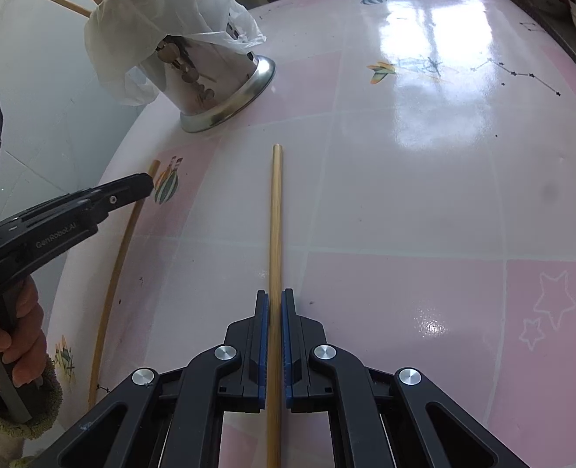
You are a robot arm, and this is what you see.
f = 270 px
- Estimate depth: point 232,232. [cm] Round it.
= 16
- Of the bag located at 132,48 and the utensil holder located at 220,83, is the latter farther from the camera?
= yes
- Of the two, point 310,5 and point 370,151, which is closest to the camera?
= point 370,151
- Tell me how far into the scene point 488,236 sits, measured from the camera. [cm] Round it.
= 10
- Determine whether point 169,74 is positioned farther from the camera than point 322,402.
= yes
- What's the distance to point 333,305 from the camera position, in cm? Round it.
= 12
